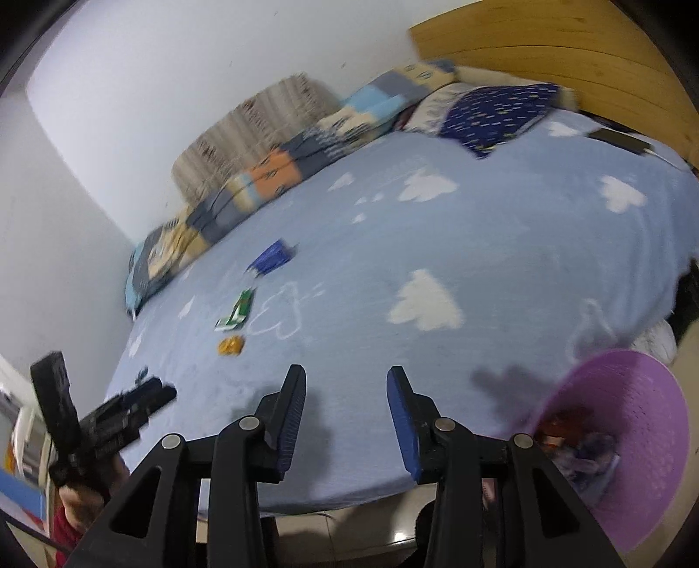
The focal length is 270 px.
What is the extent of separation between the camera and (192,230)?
0.934m

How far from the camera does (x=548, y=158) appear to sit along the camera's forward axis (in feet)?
1.113

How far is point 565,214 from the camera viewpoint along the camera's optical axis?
26.5 centimetres

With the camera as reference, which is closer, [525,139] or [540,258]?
[540,258]

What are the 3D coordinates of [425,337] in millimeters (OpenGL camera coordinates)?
(88, -40, -282)

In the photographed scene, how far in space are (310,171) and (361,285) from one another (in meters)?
0.670

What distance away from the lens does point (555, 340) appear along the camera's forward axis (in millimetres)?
209

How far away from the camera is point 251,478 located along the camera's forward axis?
0.062 metres

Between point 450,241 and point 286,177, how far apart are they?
722mm

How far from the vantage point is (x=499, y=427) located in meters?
0.205

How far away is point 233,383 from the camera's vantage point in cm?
38.6

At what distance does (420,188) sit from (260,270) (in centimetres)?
36.3

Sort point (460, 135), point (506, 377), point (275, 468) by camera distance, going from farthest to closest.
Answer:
point (460, 135)
point (506, 377)
point (275, 468)

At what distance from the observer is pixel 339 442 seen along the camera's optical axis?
0.857 ft

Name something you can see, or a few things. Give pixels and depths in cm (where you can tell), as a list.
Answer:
- bed (503, 245): 29.9 cm
- purple bin (634, 441)

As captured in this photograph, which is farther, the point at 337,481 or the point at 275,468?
the point at 337,481

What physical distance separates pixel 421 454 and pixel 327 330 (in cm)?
29.9

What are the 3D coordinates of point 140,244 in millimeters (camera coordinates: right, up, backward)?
(-1158, 324, -1170)
